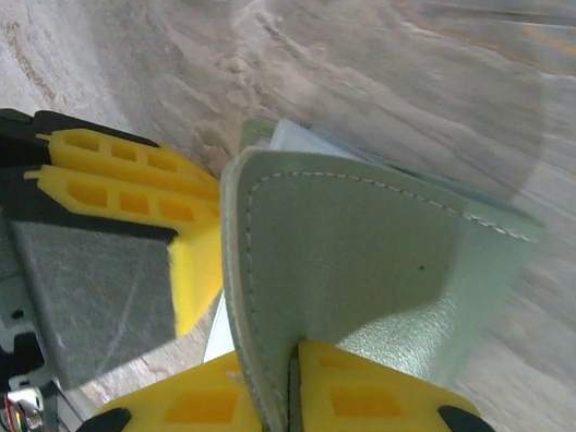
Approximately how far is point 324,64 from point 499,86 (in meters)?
0.044

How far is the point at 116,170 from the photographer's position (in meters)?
0.125

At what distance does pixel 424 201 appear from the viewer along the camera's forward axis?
9.3 cm

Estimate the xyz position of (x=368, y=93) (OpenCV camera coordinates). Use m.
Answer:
(0.020, -0.031, 0.107)

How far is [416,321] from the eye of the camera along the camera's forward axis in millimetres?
105

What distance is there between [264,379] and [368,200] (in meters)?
0.042

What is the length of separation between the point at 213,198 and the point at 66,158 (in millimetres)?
44

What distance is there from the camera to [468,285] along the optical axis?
0.099 meters

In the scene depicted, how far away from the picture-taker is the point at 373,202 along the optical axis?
90mm

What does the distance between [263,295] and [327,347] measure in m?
0.022

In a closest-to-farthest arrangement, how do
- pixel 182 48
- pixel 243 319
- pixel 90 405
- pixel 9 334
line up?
pixel 243 319 → pixel 9 334 → pixel 182 48 → pixel 90 405

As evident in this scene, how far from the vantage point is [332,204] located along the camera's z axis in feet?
0.283

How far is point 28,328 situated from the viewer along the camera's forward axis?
11.0 cm

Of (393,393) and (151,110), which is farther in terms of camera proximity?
(151,110)

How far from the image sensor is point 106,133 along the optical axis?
13.7cm

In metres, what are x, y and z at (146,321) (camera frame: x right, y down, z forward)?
(-0.038, 0.028, 0.115)

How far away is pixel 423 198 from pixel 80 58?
17.3cm

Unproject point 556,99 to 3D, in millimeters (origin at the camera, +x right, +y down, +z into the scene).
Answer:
(53, -23, 83)

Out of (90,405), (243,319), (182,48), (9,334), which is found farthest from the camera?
(90,405)

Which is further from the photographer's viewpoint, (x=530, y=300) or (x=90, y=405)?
(x=90, y=405)

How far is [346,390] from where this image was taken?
0.237 feet

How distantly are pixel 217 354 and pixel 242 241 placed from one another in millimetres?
111

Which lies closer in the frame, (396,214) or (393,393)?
(393,393)
